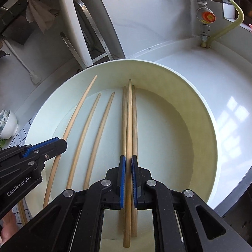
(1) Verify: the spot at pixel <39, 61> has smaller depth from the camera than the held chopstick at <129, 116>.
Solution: Nope.
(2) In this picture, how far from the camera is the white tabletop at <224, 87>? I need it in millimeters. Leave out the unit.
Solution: 188
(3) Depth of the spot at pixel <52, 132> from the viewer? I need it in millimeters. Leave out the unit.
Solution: 224
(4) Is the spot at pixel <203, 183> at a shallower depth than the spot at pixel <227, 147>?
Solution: Yep.
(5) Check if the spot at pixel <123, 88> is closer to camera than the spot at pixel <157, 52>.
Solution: Yep.
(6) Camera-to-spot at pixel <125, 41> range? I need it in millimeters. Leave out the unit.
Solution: 221
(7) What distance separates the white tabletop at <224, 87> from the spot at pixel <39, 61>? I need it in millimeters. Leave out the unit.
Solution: 603
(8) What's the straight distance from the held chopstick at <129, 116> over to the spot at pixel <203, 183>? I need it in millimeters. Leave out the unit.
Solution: 126
